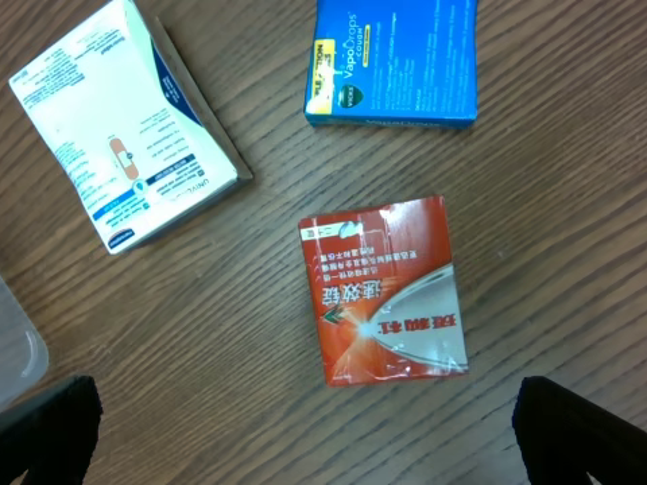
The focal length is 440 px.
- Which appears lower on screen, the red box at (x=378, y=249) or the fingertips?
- the fingertips
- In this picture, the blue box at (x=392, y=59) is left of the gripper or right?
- right
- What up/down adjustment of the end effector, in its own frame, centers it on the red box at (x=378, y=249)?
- 2.2 centimetres down
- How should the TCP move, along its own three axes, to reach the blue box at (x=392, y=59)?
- 4.2 centimetres right, 6.3 centimetres up, 15.0 centimetres forward
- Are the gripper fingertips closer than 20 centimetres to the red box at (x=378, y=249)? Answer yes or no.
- yes
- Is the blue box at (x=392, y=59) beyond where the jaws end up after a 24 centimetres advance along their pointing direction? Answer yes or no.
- no
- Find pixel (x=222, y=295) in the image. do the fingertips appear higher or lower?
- lower
